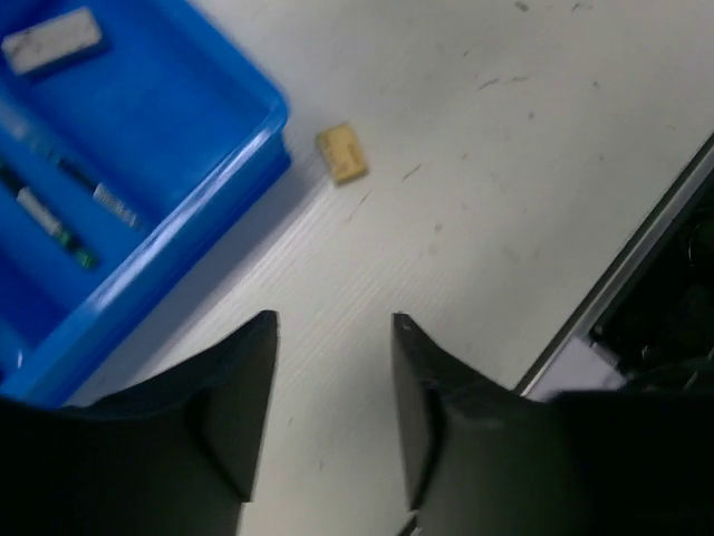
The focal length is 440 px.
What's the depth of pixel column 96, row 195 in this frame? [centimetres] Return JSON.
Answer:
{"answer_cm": 27.0}
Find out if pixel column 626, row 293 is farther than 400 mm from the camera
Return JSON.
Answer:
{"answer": false}
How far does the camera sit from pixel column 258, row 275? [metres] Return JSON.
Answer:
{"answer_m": 0.280}
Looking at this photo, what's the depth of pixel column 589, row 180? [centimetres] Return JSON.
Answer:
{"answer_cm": 29.6}
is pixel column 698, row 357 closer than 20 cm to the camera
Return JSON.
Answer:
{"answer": false}
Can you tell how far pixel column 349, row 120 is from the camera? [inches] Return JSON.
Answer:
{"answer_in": 11.3}
